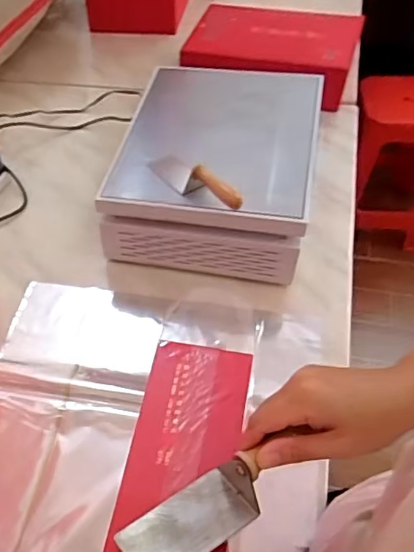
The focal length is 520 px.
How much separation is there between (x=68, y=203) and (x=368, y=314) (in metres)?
1.149

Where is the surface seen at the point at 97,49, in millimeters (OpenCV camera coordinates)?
(-294, -581, 1443)

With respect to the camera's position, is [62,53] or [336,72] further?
[62,53]

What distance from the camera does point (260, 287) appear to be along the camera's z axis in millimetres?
883

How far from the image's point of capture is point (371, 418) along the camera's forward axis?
360 millimetres

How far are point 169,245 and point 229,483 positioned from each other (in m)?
0.513

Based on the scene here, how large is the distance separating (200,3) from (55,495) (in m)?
1.402

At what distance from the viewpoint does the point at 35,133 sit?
1128 mm

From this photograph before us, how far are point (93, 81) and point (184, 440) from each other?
109.3 centimetres

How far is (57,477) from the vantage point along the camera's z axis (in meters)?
0.633

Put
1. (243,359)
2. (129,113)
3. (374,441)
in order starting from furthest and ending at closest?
(129,113) > (243,359) > (374,441)

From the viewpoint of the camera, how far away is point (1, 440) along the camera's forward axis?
66.4 centimetres

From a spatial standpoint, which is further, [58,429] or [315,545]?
[58,429]

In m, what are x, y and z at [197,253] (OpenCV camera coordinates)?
(-0.018, -0.032, 0.859)

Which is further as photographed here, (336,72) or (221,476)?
(336,72)

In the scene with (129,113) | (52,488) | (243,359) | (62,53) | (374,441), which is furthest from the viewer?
(62,53)

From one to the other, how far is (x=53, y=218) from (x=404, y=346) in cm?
121.5

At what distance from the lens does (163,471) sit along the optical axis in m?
0.408

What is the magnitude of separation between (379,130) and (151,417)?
1534mm

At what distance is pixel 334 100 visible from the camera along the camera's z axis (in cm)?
123.4

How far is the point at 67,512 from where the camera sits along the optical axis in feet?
1.972

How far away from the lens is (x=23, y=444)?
667 mm

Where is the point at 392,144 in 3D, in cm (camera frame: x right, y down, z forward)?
(57.7, -40.1, 185.3)
